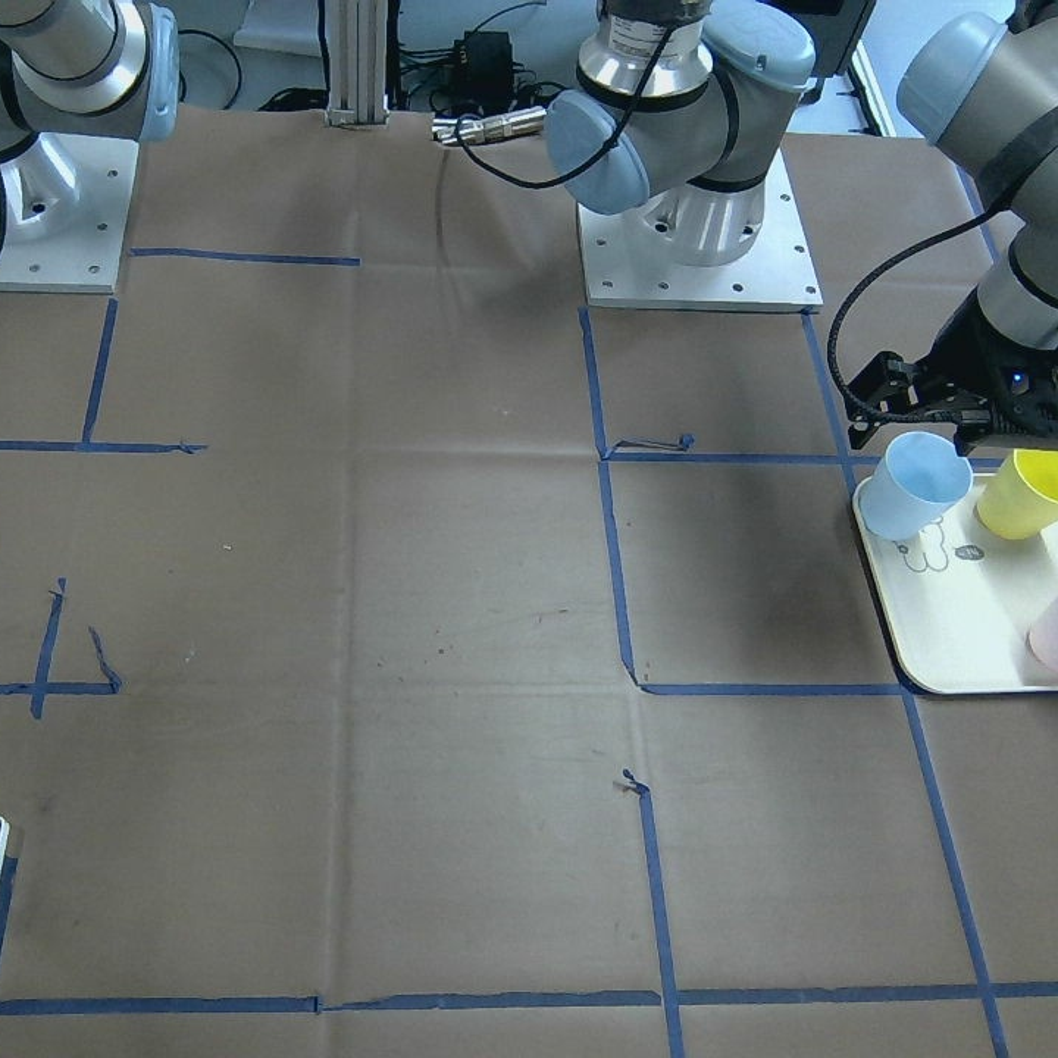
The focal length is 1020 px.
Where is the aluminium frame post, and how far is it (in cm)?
(356, 30), 109.0 cm
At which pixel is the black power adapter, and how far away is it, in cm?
(482, 58), 227.1 cm
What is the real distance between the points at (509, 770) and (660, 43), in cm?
60.4
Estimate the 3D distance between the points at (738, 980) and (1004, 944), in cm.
21.0
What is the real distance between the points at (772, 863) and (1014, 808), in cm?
21.3
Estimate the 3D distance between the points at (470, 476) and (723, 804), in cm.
36.2
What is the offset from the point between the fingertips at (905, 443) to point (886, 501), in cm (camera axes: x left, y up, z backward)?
-0.3, -4.8, -4.2
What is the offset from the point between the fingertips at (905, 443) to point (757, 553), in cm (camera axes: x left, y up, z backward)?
10.0, -9.4, -7.9
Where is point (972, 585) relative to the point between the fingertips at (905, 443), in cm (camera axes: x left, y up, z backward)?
-9.2, -12.3, -6.9
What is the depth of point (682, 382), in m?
1.035
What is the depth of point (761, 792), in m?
0.829
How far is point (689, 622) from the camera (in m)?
0.903
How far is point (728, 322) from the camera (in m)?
1.083
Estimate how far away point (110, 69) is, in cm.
86.8
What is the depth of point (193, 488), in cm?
94.5
